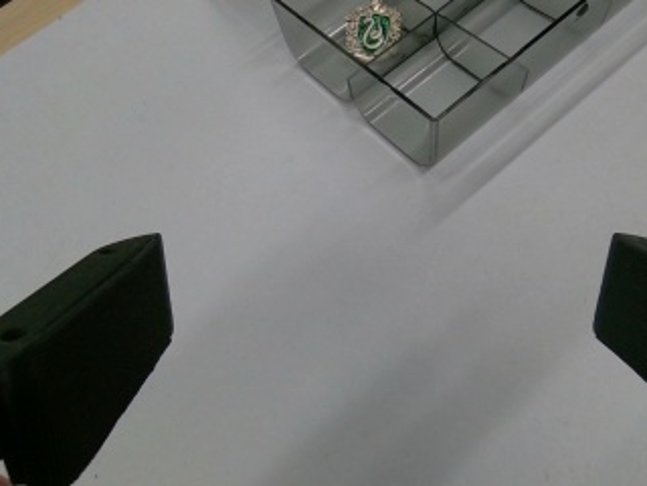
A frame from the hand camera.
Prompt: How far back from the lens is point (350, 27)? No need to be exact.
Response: Somewhere near 26 centimeters.

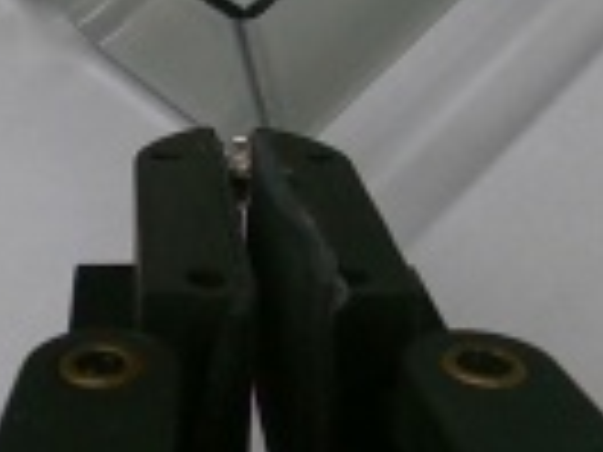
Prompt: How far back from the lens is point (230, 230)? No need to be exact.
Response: Somewhere near 9 centimeters.

